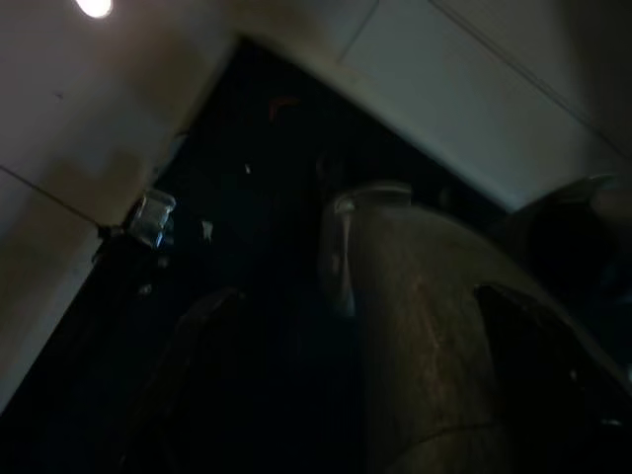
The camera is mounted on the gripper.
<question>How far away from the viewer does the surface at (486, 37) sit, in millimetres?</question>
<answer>That's 743 mm.</answer>
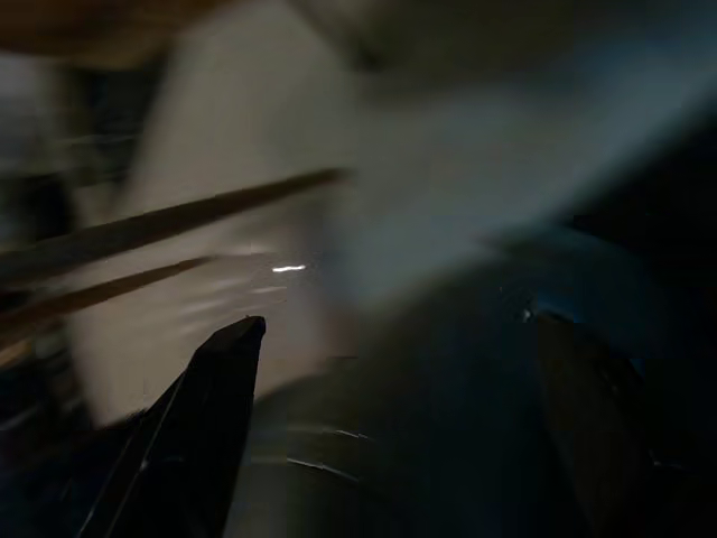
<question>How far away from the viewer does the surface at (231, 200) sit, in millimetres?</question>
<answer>That's 714 mm.</answer>
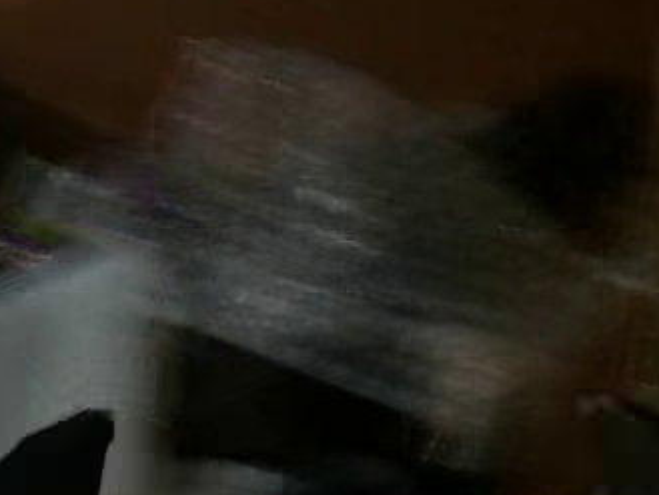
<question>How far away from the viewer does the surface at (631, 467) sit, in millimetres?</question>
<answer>That's 102 mm.</answer>
